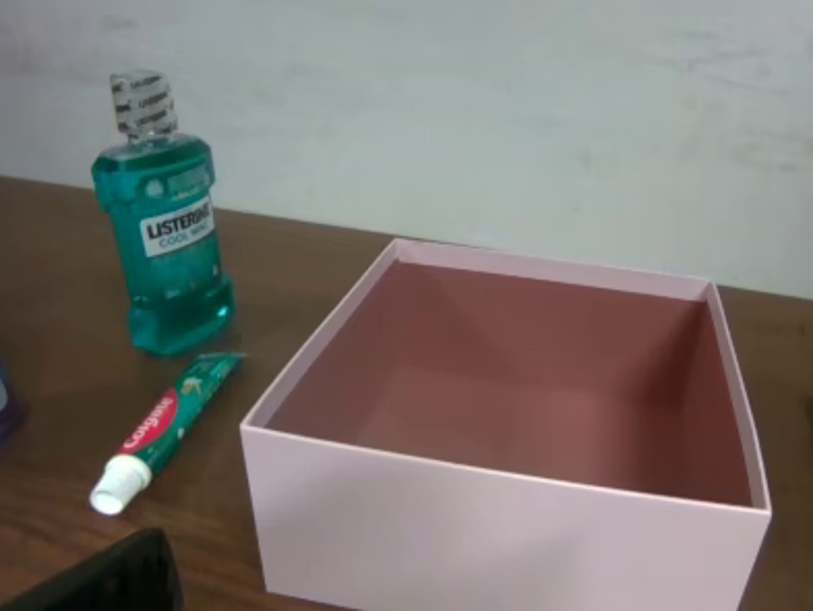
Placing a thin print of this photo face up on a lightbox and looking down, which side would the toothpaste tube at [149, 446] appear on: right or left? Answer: left
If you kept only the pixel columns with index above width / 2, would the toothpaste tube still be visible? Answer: no
